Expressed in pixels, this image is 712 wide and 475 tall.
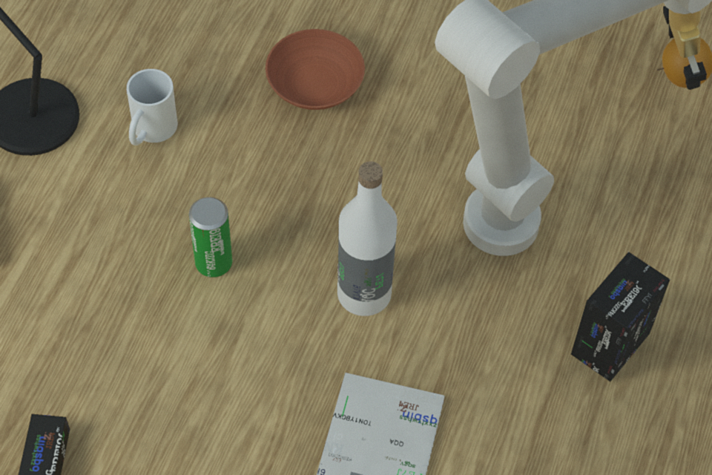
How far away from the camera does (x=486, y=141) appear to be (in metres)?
2.015

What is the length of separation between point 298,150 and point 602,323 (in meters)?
0.554

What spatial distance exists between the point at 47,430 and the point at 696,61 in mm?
1068

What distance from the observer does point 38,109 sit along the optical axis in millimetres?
2349

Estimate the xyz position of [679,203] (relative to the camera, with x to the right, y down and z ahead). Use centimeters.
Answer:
(47.4, -4.9, 230.6)

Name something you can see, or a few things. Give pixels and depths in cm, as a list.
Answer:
- mug [151, 107]: 226.9 cm
- bottle [366, 246]: 203.9 cm

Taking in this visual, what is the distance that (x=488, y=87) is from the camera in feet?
5.932

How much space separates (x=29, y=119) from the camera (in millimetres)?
2339

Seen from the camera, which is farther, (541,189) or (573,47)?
(573,47)

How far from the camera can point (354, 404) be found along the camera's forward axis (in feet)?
6.925

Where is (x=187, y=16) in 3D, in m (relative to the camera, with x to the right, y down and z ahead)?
(-0.265, -0.346, 2.472)

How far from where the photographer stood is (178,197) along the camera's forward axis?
229.2 cm

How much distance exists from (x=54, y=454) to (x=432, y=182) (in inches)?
26.74

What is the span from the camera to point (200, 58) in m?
2.429

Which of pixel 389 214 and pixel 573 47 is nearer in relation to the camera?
pixel 389 214

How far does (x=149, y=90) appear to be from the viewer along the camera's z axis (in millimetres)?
2338

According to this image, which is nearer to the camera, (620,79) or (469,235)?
(469,235)

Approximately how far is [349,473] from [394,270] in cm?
32.1
